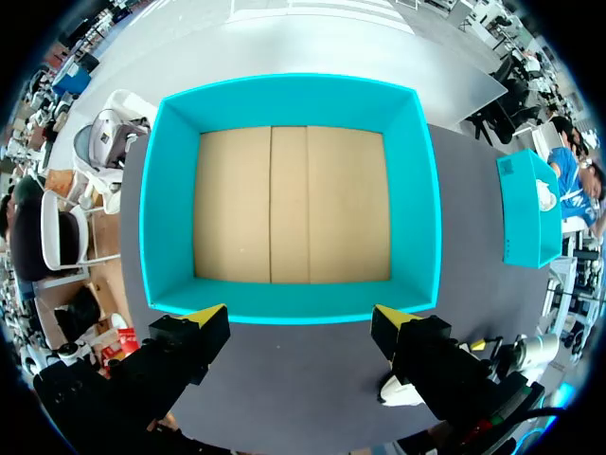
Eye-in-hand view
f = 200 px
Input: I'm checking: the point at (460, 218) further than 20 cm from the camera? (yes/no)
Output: yes
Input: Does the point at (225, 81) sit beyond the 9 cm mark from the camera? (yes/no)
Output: yes
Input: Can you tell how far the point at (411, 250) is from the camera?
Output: 26.3 cm
